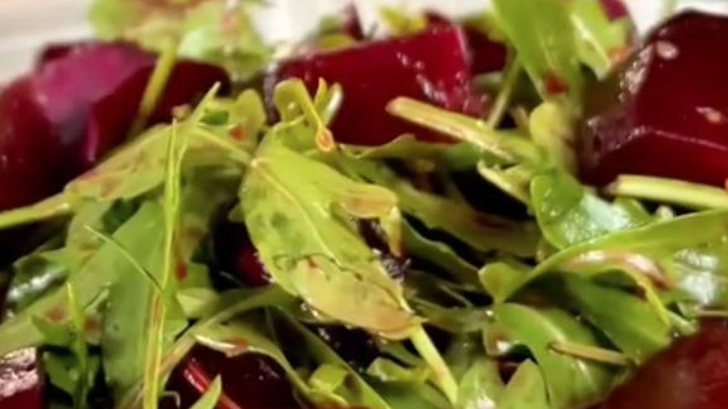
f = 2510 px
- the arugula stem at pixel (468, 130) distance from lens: 297 mm
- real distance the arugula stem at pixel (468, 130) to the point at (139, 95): 47 mm
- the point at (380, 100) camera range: 302 mm
